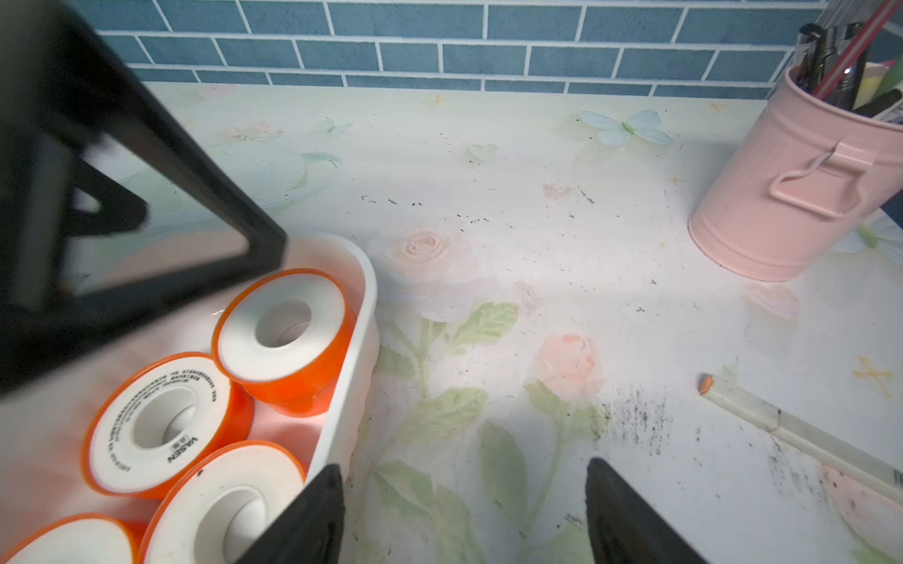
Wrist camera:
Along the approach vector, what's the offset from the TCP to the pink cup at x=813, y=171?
14.7 centimeters
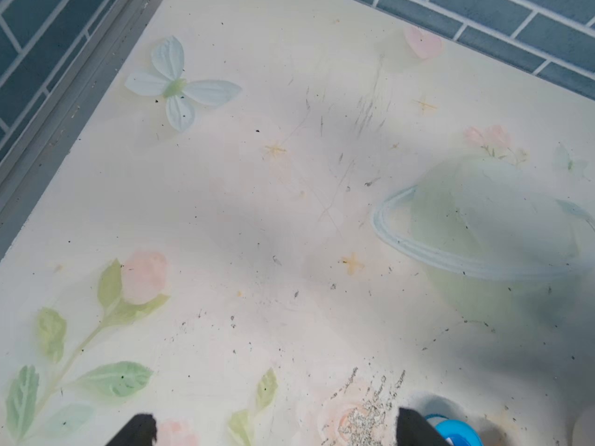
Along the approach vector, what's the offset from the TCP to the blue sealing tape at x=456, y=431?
9.7 centimeters
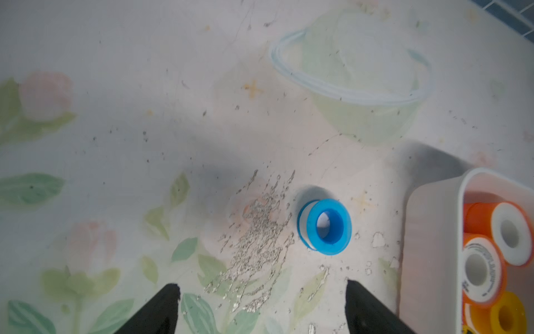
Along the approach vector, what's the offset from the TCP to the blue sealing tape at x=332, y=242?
8.4 centimeters
